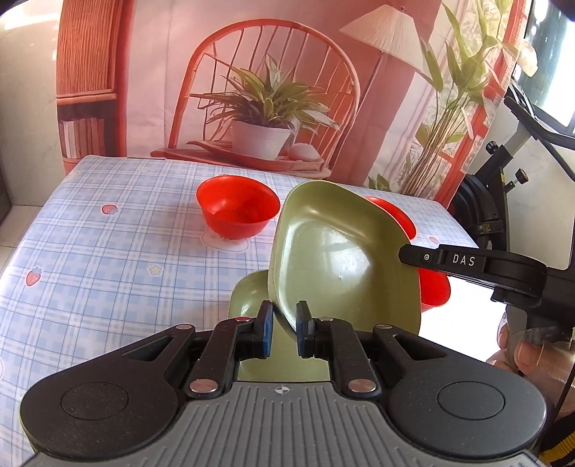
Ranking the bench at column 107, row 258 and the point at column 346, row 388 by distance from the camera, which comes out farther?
the bench at column 107, row 258
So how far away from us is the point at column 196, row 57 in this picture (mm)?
437 mm
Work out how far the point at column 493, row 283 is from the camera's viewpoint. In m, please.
0.117 m
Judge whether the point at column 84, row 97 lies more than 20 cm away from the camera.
yes
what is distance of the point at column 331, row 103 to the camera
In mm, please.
568 mm
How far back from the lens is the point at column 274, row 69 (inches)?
19.2 in
